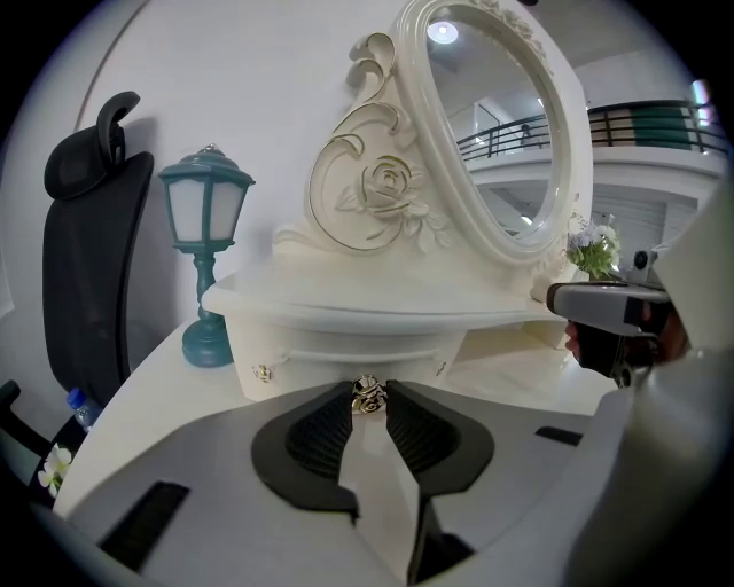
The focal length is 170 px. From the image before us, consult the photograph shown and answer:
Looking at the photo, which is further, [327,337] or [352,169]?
[352,169]

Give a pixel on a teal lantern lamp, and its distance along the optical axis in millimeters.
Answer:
[207, 253], 111 millimeters

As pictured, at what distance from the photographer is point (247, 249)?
190mm

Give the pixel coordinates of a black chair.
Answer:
(86, 264)

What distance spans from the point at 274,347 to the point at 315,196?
0.154m

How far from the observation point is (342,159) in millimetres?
160

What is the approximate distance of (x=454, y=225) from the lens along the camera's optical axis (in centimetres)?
22.3

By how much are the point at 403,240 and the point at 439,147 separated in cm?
12.8

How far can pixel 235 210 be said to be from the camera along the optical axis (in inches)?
4.44

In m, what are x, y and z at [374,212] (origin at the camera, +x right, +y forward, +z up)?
(0.009, 0.186, 0.091)

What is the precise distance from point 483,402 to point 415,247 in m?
0.193

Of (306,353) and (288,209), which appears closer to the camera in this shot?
(306,353)

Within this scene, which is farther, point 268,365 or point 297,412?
point 268,365

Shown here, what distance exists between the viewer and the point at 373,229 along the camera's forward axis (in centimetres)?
19.7

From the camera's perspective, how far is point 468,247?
0.792ft

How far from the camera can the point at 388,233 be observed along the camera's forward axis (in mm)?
204

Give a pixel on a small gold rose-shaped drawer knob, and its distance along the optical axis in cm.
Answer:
(367, 396), 10.1 cm

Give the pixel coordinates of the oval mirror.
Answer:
[505, 126]

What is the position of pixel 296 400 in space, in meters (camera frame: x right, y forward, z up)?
(-0.034, 0.073, -0.053)

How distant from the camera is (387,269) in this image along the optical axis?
22.1cm

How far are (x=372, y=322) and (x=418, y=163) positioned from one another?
0.203 meters
